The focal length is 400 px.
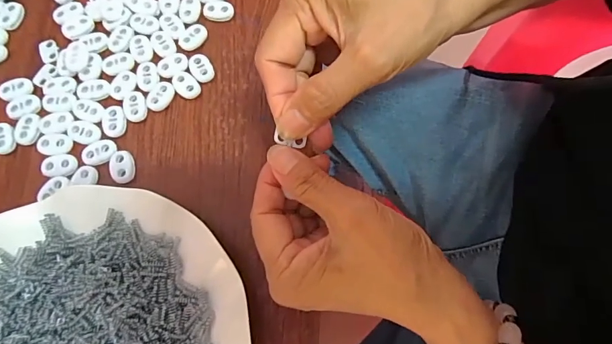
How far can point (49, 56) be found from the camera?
302mm

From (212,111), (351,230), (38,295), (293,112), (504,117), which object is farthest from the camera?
(504,117)

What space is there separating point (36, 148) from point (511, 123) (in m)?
0.387

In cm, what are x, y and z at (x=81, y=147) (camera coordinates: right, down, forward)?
(-15.3, -1.7, 27.8)

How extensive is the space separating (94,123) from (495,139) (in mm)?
333

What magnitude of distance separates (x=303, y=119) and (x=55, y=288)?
17.4 cm

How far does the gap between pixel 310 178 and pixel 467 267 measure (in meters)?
0.224

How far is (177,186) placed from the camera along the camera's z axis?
0.891 ft

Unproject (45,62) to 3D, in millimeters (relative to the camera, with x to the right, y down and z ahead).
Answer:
(-193, -82, 301)

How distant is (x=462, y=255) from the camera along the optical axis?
371mm

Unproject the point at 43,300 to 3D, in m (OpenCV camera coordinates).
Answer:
(-0.151, 0.074, 0.235)

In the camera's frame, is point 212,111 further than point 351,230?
Yes

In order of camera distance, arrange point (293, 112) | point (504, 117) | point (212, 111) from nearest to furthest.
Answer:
point (293, 112), point (212, 111), point (504, 117)

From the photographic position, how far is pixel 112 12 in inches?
11.79

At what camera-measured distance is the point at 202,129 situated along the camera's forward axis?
28.4 cm

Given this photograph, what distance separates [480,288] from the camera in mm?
337

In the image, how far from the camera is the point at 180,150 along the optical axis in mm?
280

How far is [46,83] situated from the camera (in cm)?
29.2

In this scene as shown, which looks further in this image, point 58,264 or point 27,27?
point 27,27

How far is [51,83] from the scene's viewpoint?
0.291 m

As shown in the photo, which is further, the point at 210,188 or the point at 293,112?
the point at 210,188

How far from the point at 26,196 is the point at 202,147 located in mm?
119

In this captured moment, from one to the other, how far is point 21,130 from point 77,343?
15.2 cm
